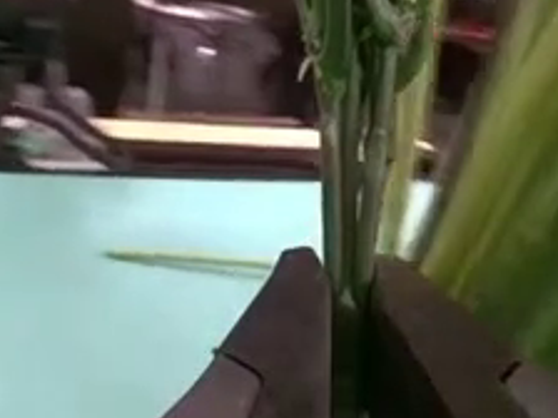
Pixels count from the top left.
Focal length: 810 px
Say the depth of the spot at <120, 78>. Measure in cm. Estimated at 83.0 cm.
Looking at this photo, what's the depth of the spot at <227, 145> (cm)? Estimated at 55.6 cm.
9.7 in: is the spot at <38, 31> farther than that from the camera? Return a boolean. true
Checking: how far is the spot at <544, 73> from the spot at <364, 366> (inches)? Roughly 1.9 in in a straight line.
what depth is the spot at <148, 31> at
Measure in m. It's 0.817 m away.
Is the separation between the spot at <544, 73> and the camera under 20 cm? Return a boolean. true
